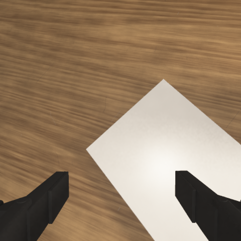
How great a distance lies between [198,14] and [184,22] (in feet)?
0.097

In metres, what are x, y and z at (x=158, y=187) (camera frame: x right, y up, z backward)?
(0.053, -0.092, -0.235)

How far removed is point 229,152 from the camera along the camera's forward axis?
0.226m

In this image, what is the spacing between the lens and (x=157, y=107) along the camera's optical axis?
265 millimetres

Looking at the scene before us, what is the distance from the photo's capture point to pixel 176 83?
0.953ft

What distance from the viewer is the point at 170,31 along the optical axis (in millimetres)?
320

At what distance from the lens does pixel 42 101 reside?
344 millimetres

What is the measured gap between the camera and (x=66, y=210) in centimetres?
27.6

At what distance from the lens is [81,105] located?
12.63 inches

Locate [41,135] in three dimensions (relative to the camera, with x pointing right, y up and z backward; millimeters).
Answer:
(-149, -28, -324)

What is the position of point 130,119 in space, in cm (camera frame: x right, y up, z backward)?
(1.6, 0.1, -27.0)

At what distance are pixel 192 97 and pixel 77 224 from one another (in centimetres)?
27.2

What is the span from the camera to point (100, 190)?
0.893 ft

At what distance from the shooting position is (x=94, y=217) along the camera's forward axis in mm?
263

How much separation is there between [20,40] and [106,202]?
0.406 metres
